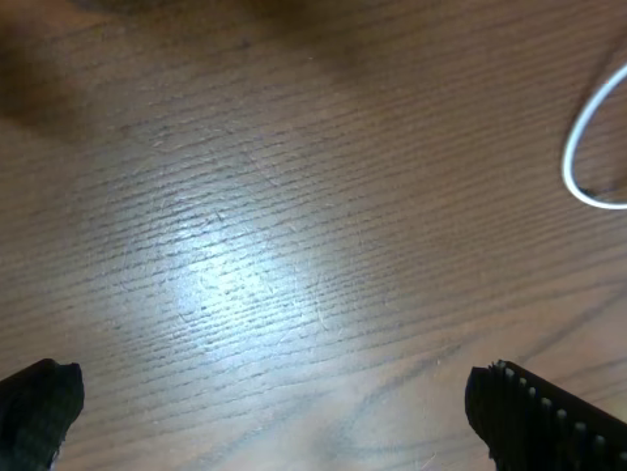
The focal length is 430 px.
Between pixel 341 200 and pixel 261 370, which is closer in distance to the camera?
pixel 341 200

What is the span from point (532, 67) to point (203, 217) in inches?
5.44

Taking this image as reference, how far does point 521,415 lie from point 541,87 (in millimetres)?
138

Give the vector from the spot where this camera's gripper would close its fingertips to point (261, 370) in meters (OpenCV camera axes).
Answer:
(-0.015, 0.028, 0.099)

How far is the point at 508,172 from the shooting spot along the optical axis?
0.613ft

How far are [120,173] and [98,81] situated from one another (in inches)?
1.17

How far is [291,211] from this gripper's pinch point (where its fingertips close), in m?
0.08

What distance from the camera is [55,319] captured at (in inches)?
6.08

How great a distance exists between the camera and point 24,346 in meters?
0.15

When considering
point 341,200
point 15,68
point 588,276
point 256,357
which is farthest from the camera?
point 588,276

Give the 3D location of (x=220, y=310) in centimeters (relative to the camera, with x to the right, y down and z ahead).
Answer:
(-3.9, 3.1, 17.4)

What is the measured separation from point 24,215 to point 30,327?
0.153 ft

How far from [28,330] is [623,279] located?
288mm

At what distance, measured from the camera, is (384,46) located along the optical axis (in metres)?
0.15

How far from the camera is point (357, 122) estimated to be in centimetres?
15.8

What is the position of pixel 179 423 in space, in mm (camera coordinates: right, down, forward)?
(-63, 88, 193)

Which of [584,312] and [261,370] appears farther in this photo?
[584,312]

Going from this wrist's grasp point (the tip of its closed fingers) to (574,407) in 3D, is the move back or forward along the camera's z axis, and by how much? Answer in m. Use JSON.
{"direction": "back", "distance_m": 0.019}

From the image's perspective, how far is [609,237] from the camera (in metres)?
0.22

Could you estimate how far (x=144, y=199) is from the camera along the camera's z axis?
146 millimetres

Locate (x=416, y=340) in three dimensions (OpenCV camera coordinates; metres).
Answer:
(0.050, 0.052, 0.215)

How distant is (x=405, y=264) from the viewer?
192mm

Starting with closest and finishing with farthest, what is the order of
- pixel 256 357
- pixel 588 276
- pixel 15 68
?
pixel 15 68 → pixel 256 357 → pixel 588 276

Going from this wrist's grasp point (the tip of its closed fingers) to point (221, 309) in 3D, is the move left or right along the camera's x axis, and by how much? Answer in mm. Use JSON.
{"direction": "left", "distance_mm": 29}

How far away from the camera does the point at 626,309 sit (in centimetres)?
25.1

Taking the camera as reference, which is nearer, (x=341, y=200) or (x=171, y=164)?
(x=171, y=164)

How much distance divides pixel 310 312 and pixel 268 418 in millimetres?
64
